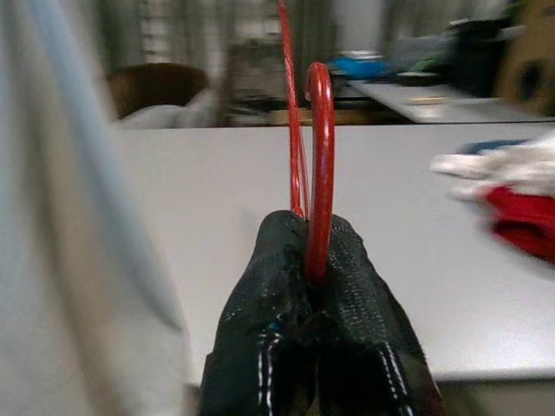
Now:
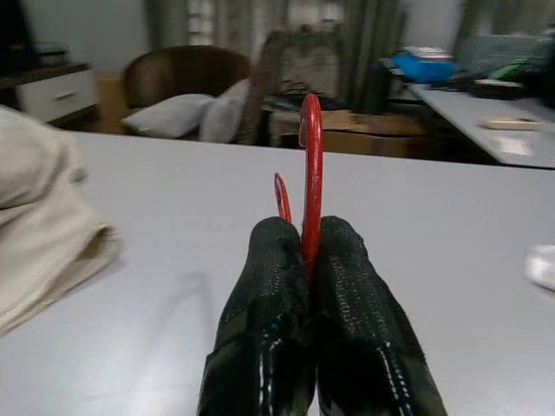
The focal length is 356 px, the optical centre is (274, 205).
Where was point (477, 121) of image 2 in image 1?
[403, 101]
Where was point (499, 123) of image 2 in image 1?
[418, 100]
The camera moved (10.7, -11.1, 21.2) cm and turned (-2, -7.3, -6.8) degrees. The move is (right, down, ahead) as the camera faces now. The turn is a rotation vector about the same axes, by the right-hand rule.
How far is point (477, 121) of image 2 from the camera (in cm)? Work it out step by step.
Same point in image 1: (403, 101)
Lens distortion: small
Without the rotation = (403, 101) rotated by (2, 7.3, 6.8) degrees = (472, 101)
Parallax in y = 101 − 121 = -20 px
Pixels from centre = 101 − 205 = -104 px
Depth = (focal length × move down − pixels from centre × move ahead) / parallax = (356 × (-11.1) − (-104) × 21.2) / (-20) = (-3951.6 − (-2204.8)) / (-20) = -1746.8 / (-20) = 87.3 cm
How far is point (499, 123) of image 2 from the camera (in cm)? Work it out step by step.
Same point in image 1: (418, 100)
Lens distortion: small
Without the rotation = (418, 100) rotated by (2, 7.3, 6.8) degrees = (489, 101)
Parallax in y = 101 − 123 = -22 px
Pixels from centre = 101 − 205 = -104 px
Depth = (focal length × move down − pixels from centre × move ahead) / parallax = (356 × (-11.1) − (-104) × 21.2) / (-22) = (-3951.6 − (-2204.8)) / (-22) = -1746.8 / (-22) = 79.4 cm
